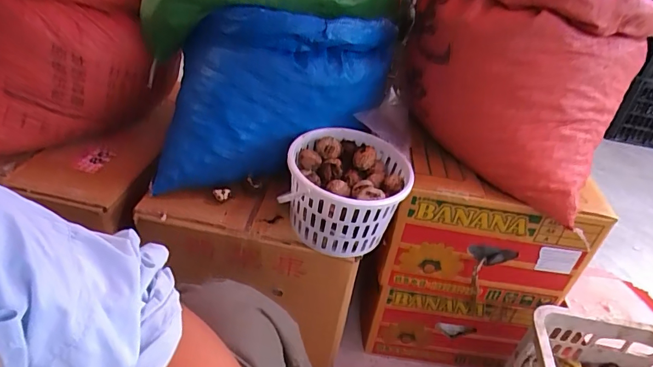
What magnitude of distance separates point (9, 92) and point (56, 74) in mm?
73

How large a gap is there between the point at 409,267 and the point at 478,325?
0.732ft

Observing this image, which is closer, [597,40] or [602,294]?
[597,40]

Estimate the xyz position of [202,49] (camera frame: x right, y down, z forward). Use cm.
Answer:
(-17.3, -18.9, 61.9)

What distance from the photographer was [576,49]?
52.1 cm

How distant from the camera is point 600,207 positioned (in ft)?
2.096

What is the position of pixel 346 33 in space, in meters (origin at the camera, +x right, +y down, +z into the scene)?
(0.027, -0.199, 0.579)

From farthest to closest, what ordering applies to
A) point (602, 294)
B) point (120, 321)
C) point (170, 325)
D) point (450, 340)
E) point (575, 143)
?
point (602, 294)
point (450, 340)
point (575, 143)
point (170, 325)
point (120, 321)

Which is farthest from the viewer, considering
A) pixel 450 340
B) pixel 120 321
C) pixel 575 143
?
pixel 450 340

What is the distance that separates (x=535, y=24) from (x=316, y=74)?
28.0 centimetres

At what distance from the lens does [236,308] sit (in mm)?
401

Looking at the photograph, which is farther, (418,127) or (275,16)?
(418,127)

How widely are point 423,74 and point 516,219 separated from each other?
25.8cm

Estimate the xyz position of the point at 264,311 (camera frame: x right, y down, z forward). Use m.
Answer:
(-0.057, 0.118, 0.401)

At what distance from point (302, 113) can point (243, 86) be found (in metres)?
0.089

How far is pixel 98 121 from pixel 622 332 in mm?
884

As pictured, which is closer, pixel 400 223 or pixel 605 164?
pixel 400 223

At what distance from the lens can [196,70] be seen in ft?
2.044

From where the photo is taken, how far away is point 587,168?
60.0 centimetres

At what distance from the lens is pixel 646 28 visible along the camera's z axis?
555 millimetres

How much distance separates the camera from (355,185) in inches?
23.64

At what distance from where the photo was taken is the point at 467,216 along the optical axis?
63.1 cm

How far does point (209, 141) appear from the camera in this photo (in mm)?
622
